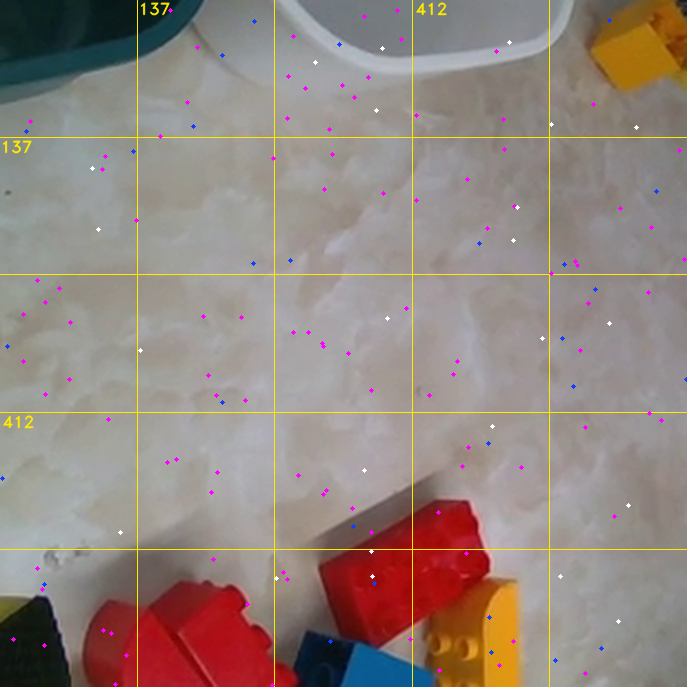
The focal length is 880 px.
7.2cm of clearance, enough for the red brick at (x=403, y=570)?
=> yes
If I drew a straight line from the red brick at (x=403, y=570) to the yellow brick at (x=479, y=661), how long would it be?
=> Taking depth into account, the red brick at (x=403, y=570) and the yellow brick at (x=479, y=661) are 4.6cm apart.
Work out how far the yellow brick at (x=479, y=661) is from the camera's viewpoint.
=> Seen from the camera, the yellow brick at (x=479, y=661) lies at a depth of 32.7cm.
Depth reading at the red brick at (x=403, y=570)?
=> The distance between the camera and the red brick at (x=403, y=570) comes out to 32.2cm.
